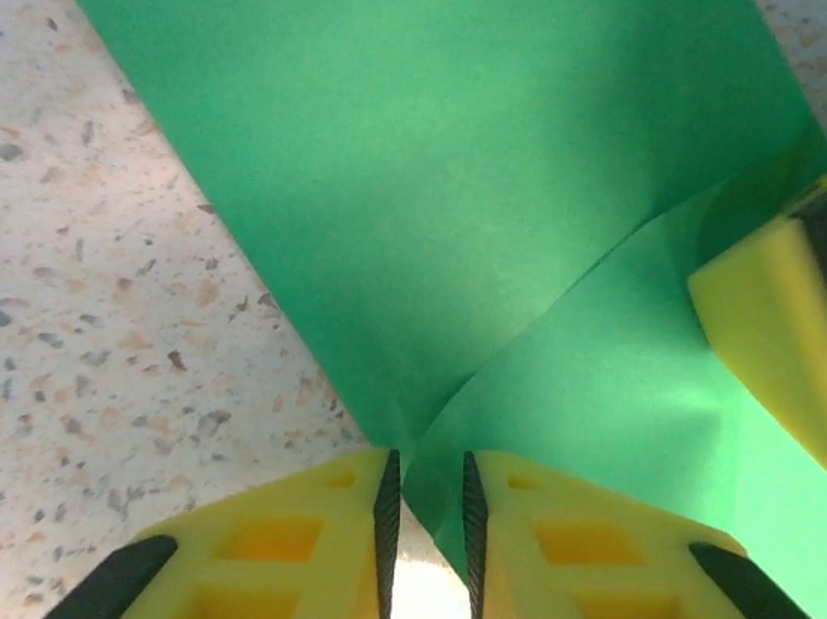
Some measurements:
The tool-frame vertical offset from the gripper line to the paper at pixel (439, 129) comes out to 5cm up.
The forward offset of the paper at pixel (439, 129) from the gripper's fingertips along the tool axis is 3cm.
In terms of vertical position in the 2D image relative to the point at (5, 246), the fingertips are further down.
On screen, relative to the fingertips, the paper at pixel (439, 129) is higher.
